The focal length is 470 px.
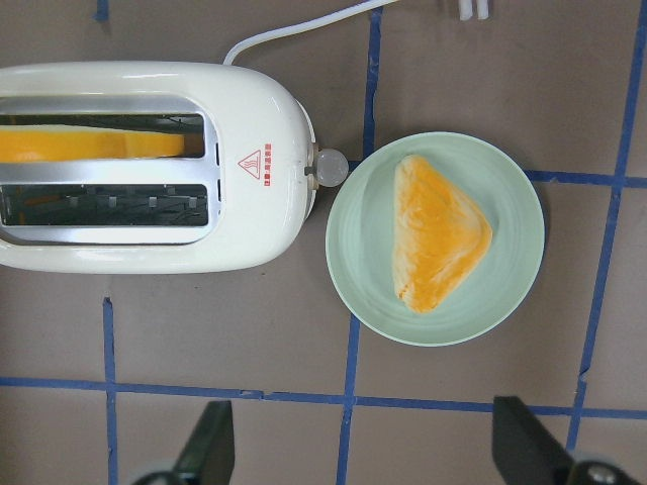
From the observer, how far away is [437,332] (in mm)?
453

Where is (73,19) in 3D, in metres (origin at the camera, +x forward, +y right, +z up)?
(0.416, -0.225, 0.199)

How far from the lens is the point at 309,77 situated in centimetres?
42.2

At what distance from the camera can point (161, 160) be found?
0.281 m

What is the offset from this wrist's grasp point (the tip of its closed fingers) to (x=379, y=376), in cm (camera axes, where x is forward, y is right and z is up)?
(31.7, 4.3, -7.8)

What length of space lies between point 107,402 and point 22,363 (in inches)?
3.73

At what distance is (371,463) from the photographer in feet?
1.625

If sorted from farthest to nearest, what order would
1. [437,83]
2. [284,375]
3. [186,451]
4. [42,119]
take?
[284,375]
[437,83]
[42,119]
[186,451]

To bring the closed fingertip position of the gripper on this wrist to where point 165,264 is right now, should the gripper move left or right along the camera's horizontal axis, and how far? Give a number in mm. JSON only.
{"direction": "left", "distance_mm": 112}

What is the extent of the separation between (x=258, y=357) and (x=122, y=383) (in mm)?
143

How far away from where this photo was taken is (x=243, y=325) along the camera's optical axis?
46.8 centimetres

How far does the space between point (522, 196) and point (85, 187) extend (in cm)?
35.5

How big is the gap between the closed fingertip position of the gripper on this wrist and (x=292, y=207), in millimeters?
154

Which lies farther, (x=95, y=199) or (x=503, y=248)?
(x=503, y=248)

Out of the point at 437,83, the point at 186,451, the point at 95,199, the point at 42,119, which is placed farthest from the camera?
the point at 437,83

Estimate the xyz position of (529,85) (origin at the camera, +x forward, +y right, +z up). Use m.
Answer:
(0.422, 0.183, 0.141)

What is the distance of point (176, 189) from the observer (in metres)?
0.328

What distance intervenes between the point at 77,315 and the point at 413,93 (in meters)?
0.390

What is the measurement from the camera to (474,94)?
0.424 m

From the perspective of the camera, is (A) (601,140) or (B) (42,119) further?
(A) (601,140)

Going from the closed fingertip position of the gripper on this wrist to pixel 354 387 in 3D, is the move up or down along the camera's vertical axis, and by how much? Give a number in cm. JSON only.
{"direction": "down", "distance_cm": 9.0}

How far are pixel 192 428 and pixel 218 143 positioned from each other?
33.8cm

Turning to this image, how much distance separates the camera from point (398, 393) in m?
0.480

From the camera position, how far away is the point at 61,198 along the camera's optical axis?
0.312 metres

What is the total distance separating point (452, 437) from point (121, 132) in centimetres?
43.0

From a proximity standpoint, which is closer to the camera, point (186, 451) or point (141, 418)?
point (186, 451)

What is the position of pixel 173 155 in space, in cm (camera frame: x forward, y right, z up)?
(28.0, -9.1, 5.2)
